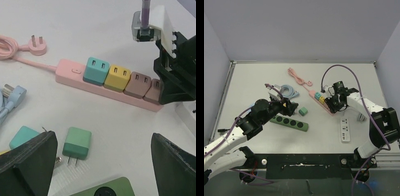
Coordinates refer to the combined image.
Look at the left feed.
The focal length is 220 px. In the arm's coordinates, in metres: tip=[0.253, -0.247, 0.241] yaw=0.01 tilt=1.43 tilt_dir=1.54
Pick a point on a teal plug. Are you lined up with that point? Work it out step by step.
Teal plug: pixel (96, 69)
Going straight down, the gripper lands at: (67, 193)
Error right in the image ≈ 0.020 m
Error up in the image ≈ 0.198 m
Image right, in the arm's axes = (cos(yaw), sin(yaw)) = (cos(0.01), sin(0.01)) = (1.000, 0.010)
Image up, in the arm's axes = (-sin(yaw), cos(yaw)) = (-0.010, 1.000)
Move = error right × image right + error up × image up = 0.020 × (1.000, 0.010) + 0.198 × (-0.010, 1.000) = (0.018, 0.198) m
New position = tip + move = (0.253, -0.247) + (0.018, 0.198) = (0.271, -0.049) m
Distance to move = √(0.018² + 0.198²) = 0.199 m
Lined up (within 0.02 m)? 0.199 ≥ 0.02, so no
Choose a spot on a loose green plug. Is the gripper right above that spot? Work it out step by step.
Loose green plug: pixel (77, 144)
Going straight down, the gripper lands at: (67, 193)
Error right in the image ≈ 0.006 m
Error up in the image ≈ 0.072 m
Image right, in the arm's axes = (cos(yaw), sin(yaw)) = (cos(0.01), sin(0.01)) = (1.000, 0.010)
Image up, in the arm's axes = (-sin(yaw), cos(yaw)) = (-0.010, 1.000)
Move = error right × image right + error up × image up = 0.006 × (1.000, 0.010) + 0.072 × (-0.010, 1.000) = (0.005, 0.072) m
New position = tip + move = (0.253, -0.247) + (0.005, 0.072) = (0.258, -0.175) m
Distance to move = √(0.005² + 0.072²) = 0.072 m
Lined up (within 0.02 m)? 0.072 ≥ 0.02, so no
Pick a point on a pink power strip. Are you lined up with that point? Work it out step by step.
Pink power strip: pixel (71, 71)
Going straight down, the gripper lands at: (67, 193)
Error right in the image ≈ -0.020 m
Error up in the image ≈ 0.218 m
Image right, in the arm's axes = (cos(yaw), sin(yaw)) = (cos(0.01), sin(0.01)) = (1.000, 0.010)
Image up, in the arm's axes = (-sin(yaw), cos(yaw)) = (-0.010, 1.000)
Move = error right × image right + error up × image up = -0.020 × (1.000, 0.010) + 0.218 × (-0.010, 1.000) = (-0.022, 0.218) m
New position = tip + move = (0.253, -0.247) + (-0.022, 0.218) = (0.231, -0.029) m
Distance to move = √((-0.022)² + 0.218²) = 0.219 m
Lined up (within 0.02 m)? 0.219 ≥ 0.02, so no
